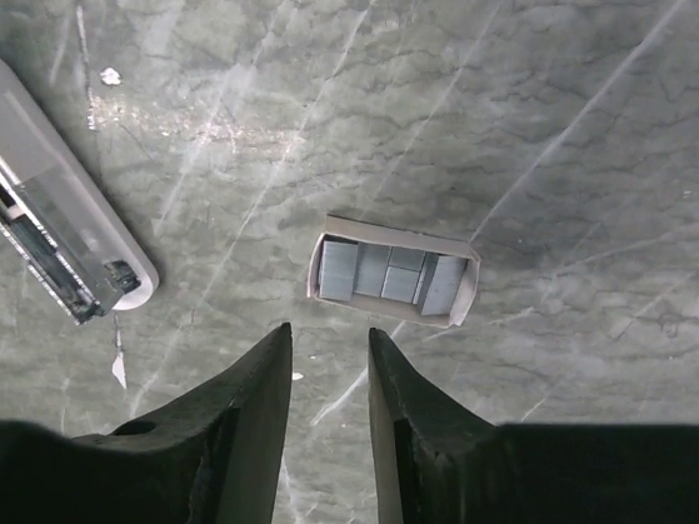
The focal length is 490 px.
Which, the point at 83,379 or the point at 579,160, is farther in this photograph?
the point at 83,379

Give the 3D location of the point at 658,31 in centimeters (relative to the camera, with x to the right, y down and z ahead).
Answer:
(9.1, -6.8, 14.6)

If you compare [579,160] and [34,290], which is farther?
[34,290]

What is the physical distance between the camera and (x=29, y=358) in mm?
241

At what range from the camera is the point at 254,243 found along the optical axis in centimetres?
19.5

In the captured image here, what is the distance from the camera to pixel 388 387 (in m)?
0.094

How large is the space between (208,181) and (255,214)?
0.069 feet

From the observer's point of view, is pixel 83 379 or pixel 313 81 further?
pixel 83 379

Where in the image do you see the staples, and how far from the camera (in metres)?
(393,278), 0.189 metres

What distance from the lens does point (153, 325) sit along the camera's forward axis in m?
0.222

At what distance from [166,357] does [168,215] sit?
75 millimetres

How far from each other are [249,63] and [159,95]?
1.37 inches

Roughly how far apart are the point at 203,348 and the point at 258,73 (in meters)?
0.125

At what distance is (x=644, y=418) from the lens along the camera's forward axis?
0.720 ft

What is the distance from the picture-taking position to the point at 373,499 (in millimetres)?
269

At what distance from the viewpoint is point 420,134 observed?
168 mm

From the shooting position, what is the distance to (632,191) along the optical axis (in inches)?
6.69

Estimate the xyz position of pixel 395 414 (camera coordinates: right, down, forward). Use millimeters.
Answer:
(7, 25, 79)
